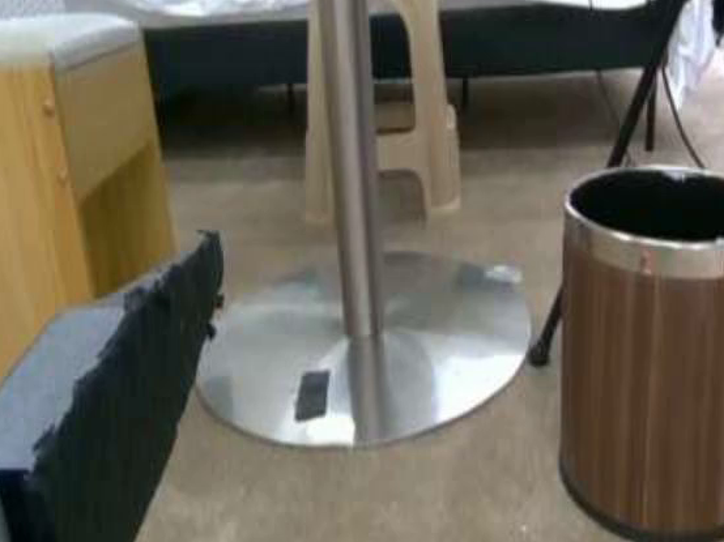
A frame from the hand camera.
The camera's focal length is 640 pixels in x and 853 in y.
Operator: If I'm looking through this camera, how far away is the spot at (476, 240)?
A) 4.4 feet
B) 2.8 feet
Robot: A
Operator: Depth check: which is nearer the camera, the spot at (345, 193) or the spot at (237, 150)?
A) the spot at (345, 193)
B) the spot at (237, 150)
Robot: A
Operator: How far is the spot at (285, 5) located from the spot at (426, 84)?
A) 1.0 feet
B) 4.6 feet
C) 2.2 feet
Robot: C
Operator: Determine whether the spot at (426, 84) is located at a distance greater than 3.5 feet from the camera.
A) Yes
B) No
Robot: A
